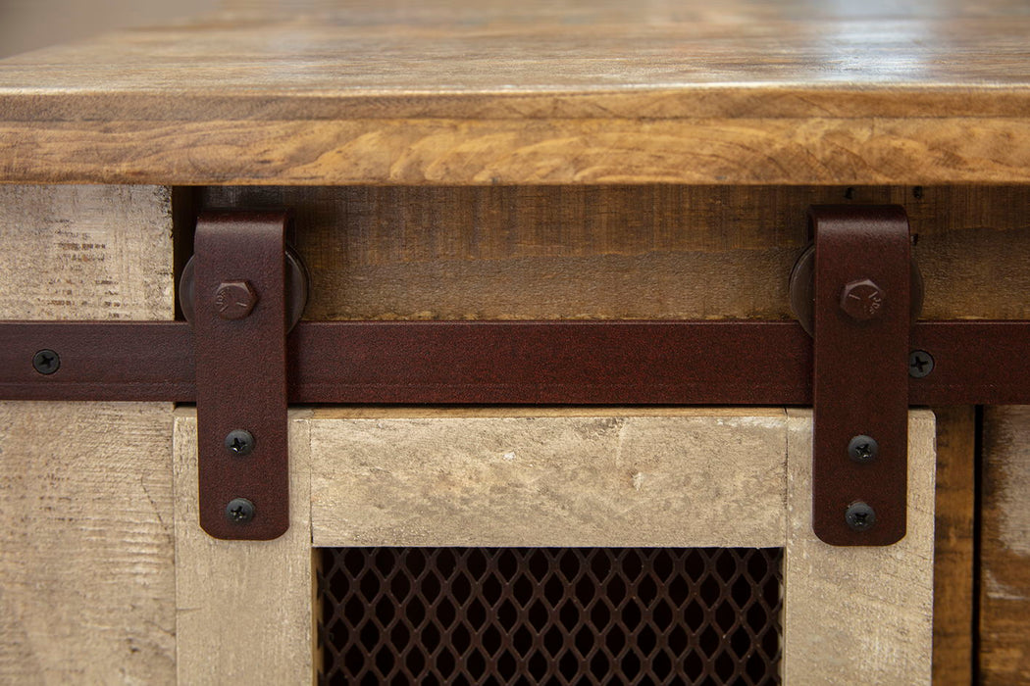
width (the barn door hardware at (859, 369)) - 3.9 cm.
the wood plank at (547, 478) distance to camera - 57.5 cm.
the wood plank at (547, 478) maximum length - 20.1 cm.
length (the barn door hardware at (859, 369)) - 13.9 cm.
